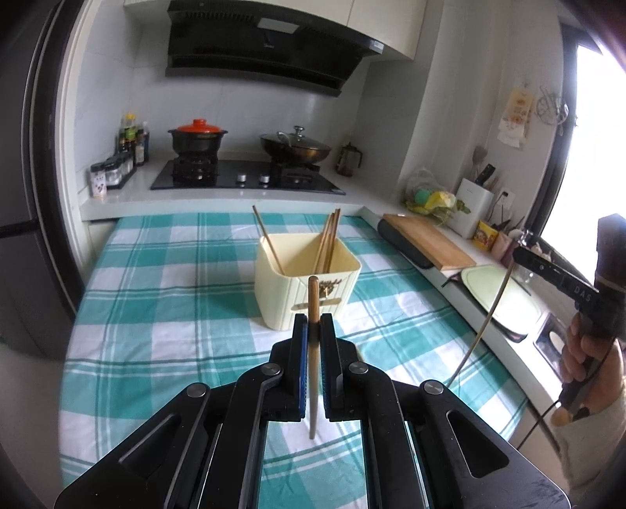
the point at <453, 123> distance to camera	87 cm.
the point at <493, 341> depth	44 cm.
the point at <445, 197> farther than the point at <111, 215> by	32 cm.
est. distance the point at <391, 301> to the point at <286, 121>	107 cm.
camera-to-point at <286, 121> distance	114 cm.
